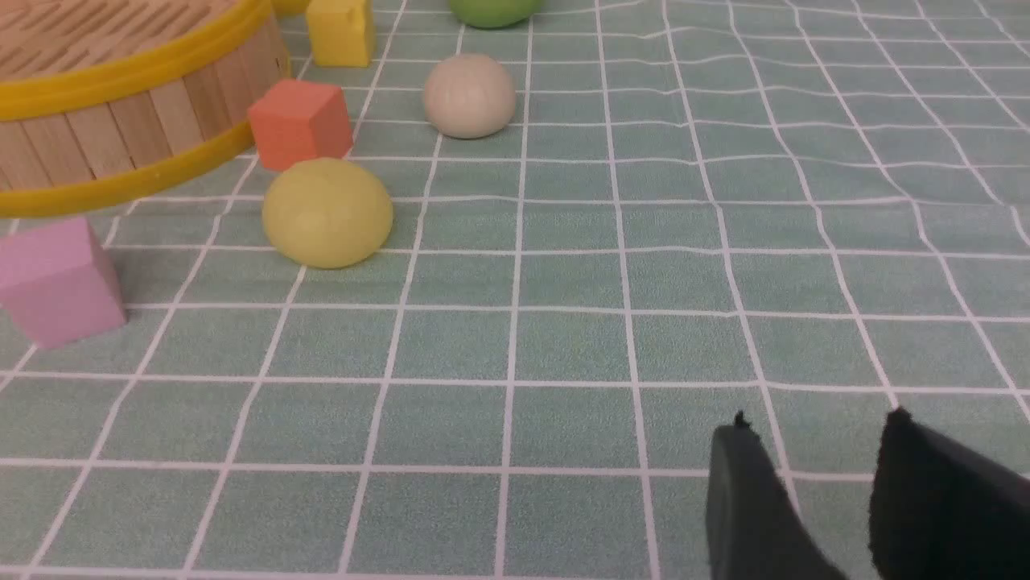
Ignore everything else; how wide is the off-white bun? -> 5.1 centimeters.
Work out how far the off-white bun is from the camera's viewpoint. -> 39.6 centimeters.
